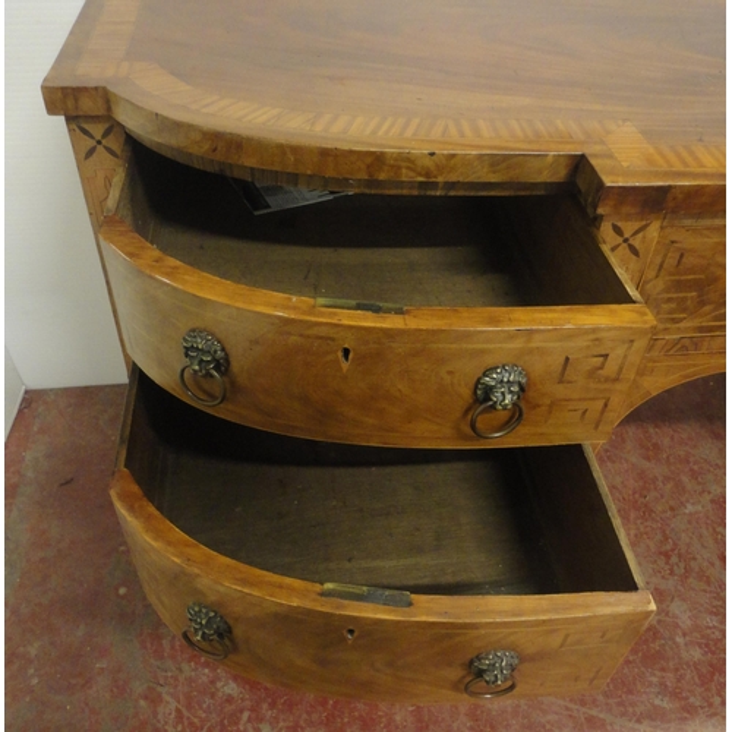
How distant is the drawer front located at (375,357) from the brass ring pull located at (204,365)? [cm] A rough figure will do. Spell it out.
fourteen centimetres

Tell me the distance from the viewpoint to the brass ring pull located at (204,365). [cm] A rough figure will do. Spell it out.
eighty-three centimetres

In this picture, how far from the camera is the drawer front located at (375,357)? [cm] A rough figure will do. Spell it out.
eighty centimetres

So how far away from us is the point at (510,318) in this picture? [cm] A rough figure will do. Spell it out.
seventy-nine centimetres

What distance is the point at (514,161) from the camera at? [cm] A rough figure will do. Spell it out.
eighty-five centimetres

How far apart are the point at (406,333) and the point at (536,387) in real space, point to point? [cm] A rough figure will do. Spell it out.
thirteen centimetres

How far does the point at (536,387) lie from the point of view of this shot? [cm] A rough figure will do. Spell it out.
eighty-three centimetres

